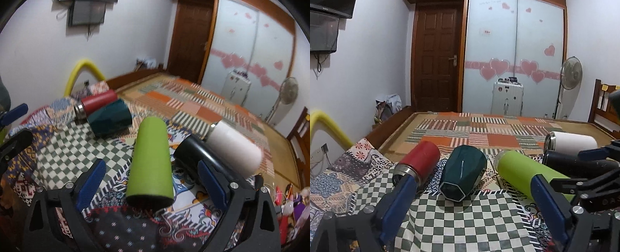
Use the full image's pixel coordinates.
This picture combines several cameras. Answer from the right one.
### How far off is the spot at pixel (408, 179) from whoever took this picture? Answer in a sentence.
Its depth is about 0.105 meters.

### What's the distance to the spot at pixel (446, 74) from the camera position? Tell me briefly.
Close to 2.717 meters.

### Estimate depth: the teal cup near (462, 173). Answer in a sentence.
The camera is 0.241 meters from the teal cup near (462, 173).

